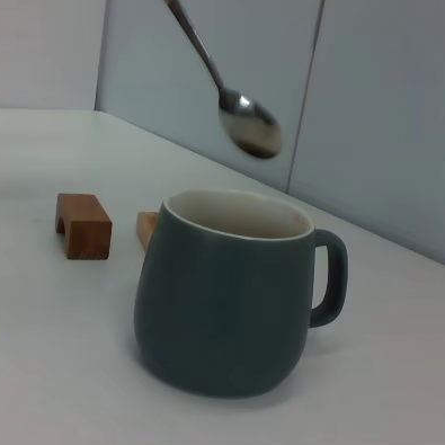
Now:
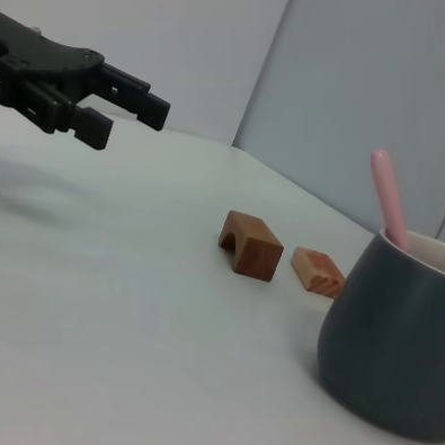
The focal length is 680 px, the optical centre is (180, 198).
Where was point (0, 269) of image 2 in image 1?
out of view
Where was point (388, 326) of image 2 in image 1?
[181, 295]
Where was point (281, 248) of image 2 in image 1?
[109, 223]
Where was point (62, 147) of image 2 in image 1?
out of view
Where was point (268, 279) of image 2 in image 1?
[105, 257]
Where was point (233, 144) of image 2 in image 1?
[95, 108]
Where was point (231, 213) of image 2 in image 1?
[60, 196]
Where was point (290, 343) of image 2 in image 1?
[116, 324]
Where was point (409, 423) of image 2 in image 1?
[223, 383]
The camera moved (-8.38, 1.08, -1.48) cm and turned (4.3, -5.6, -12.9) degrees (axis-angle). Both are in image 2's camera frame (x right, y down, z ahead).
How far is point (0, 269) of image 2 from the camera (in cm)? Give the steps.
In image 1: out of view, so can't triangulate
Estimated depth ≈ 36.8 cm
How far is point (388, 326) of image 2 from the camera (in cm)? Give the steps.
In image 1: (181, 295)
Lens distortion: small
Without the rotation = (181, 295) rotated by (-4.3, 5.6, 12.9) degrees = (220, 353)
Parallax in x = 220 - 388 = -168 px
Pixels from centre = 220 - 180 = 40 px
Depth = (focal length · move right - pixels from centre · move ahead) / parallax = (680 · (-8.38) - 40 · (-1.48)) / (-168) = (-5698.4 - (-59.2)) / (-168) = -5639.2 / (-168) = 33.6 cm
